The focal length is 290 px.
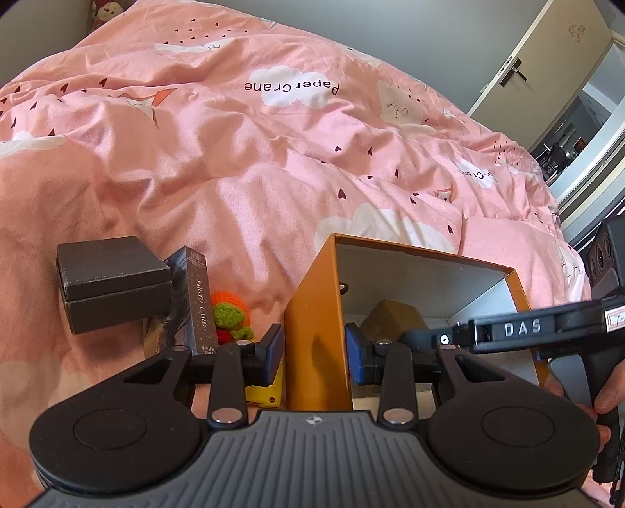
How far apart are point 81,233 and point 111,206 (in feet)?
0.124

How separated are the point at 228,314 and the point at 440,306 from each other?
223mm

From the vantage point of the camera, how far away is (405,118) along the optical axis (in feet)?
2.246

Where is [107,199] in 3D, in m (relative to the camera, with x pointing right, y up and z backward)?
(-0.179, 0.054, -0.203)

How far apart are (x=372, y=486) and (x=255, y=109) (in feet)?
1.638

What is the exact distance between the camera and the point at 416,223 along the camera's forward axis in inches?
15.03

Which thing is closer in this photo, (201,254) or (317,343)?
(317,343)

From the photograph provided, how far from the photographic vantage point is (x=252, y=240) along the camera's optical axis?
258 millimetres

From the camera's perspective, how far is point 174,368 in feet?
0.255

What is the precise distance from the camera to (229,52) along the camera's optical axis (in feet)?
1.390

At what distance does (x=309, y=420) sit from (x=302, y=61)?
586 millimetres

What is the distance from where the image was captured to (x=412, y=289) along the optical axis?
25.7 cm

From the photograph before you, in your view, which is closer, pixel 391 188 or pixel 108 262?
pixel 108 262

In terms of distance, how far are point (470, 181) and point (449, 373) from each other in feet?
2.247

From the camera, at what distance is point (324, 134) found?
44.8 cm

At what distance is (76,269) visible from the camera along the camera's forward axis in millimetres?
132

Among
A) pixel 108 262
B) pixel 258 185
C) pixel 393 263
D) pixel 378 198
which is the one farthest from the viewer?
pixel 378 198

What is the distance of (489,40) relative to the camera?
120.8 cm

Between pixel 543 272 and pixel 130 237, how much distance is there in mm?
504

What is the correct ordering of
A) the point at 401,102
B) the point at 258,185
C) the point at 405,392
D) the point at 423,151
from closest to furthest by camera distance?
the point at 405,392, the point at 258,185, the point at 423,151, the point at 401,102

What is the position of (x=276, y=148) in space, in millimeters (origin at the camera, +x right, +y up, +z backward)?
(-48, 146, -354)

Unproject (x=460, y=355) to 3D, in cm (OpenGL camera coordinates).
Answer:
(5.0, -3.2, -8.6)

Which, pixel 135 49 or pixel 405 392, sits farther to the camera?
pixel 135 49
